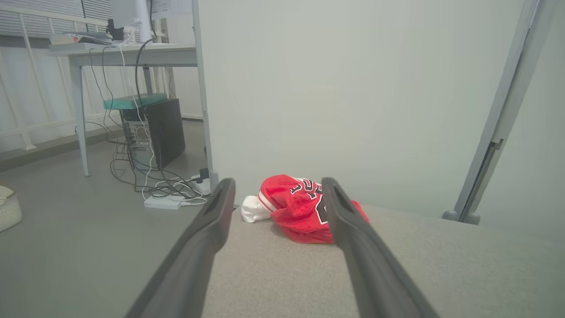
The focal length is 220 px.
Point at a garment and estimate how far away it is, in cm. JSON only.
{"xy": [289, 195], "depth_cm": 39.4}
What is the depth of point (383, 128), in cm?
71.3
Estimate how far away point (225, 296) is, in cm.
30.6
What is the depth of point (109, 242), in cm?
90.9
